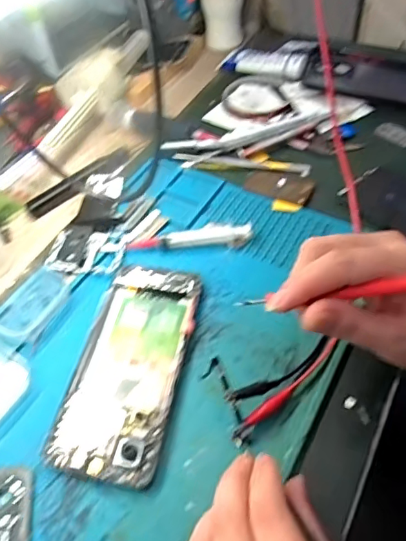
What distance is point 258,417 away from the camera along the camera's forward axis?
0.33 metres

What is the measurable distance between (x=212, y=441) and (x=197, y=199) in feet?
0.72

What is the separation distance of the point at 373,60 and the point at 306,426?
420mm

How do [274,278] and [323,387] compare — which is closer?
[323,387]

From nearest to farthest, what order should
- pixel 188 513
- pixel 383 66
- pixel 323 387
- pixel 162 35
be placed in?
1. pixel 188 513
2. pixel 323 387
3. pixel 383 66
4. pixel 162 35

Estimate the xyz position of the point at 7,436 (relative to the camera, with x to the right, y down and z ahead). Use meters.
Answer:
(-0.130, 0.106, 0.333)

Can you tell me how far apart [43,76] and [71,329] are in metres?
0.38

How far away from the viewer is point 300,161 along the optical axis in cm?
48.5

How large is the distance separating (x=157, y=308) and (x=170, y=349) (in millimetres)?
38

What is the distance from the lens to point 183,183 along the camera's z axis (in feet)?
1.56

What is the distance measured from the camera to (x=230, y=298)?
0.39 metres

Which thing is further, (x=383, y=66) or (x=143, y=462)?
(x=383, y=66)

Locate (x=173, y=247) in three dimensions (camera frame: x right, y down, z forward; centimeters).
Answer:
(-2.6, -2.3, 41.9)

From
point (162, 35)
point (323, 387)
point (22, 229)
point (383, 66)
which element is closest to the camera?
point (323, 387)

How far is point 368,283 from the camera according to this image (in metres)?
0.27

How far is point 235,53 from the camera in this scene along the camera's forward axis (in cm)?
59.3

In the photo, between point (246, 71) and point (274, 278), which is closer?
point (274, 278)

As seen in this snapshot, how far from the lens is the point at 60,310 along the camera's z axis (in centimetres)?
39.3

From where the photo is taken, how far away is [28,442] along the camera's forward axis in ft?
1.08

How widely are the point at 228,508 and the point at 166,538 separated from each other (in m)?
0.06

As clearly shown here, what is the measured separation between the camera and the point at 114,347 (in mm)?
371

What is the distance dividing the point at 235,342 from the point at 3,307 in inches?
7.36

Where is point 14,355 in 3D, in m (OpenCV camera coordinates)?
(-0.140, 0.060, 0.364)
